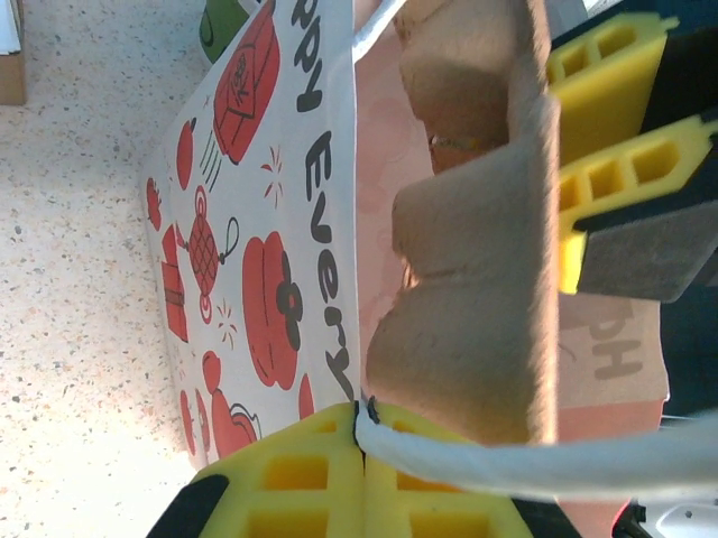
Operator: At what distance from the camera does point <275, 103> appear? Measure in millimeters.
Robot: 137 mm
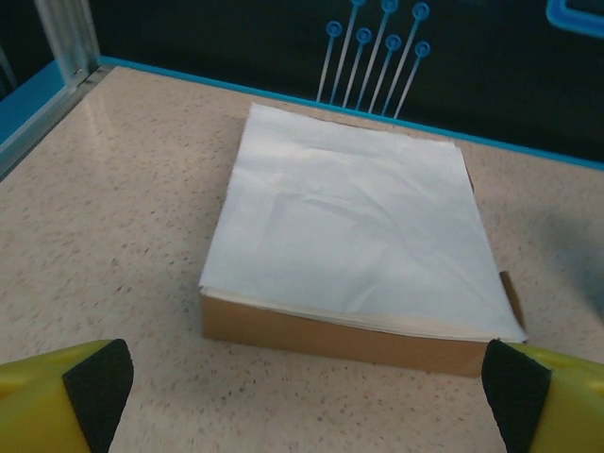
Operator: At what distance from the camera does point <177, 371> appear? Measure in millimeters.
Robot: 237 mm
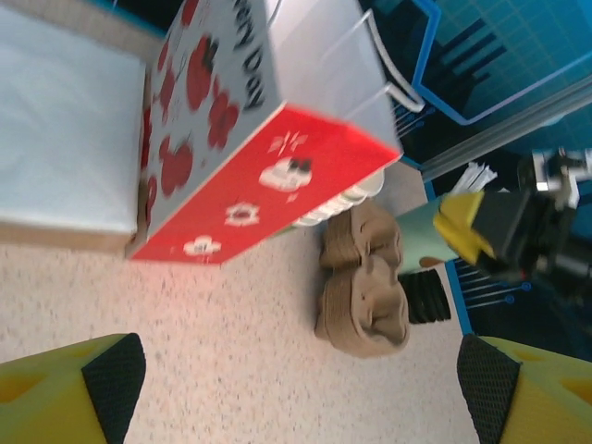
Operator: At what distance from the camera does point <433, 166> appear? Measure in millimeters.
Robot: 936 mm
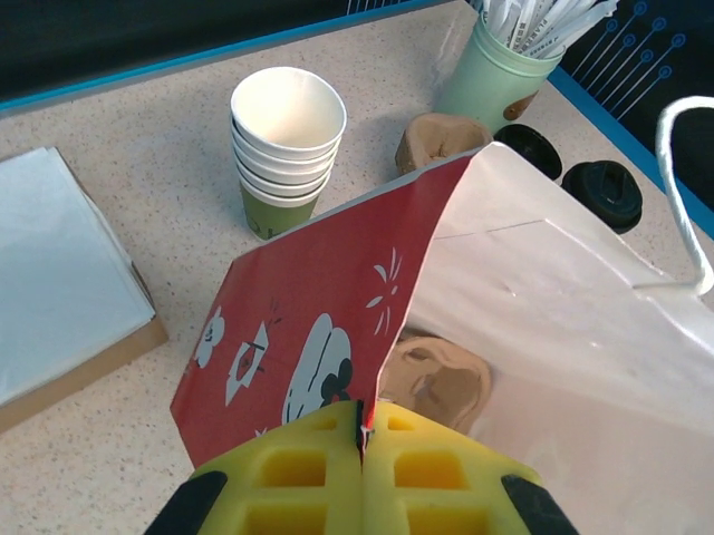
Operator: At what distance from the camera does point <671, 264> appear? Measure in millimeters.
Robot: 588 mm
